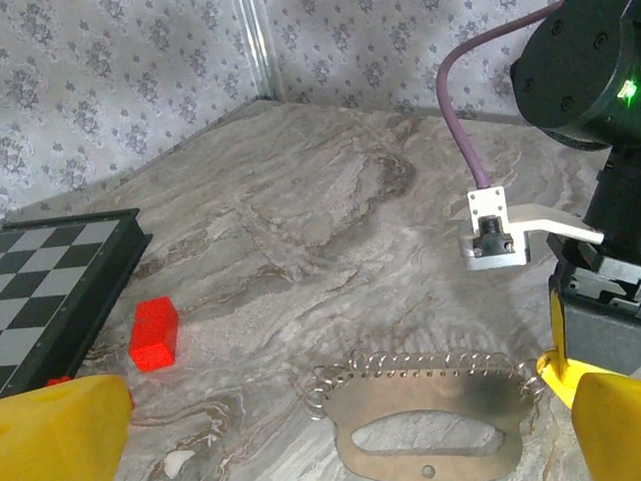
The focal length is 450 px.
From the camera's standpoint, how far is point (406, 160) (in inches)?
23.46

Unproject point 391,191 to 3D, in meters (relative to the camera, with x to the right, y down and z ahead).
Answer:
(0.088, -0.060, 0.542)

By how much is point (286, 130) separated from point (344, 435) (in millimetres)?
536

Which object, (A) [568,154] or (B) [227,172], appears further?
(B) [227,172]

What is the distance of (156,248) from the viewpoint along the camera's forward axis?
0.54m

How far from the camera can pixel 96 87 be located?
2.179 ft

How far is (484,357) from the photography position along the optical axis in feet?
1.12

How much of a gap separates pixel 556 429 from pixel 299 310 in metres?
0.23

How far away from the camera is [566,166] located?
1.701 ft

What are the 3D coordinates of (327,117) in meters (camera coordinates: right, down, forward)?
(0.012, -0.211, 0.757)

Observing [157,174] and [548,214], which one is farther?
[157,174]

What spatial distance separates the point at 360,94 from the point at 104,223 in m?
0.53

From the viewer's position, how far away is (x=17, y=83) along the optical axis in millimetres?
583

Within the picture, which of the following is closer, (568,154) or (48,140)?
(568,154)

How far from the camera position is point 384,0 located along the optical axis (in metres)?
0.71

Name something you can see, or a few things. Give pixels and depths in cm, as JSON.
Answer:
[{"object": "folded chessboard", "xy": [43, 289], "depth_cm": 44.6}]

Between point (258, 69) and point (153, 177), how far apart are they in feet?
1.18

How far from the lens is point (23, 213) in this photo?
24.48 inches
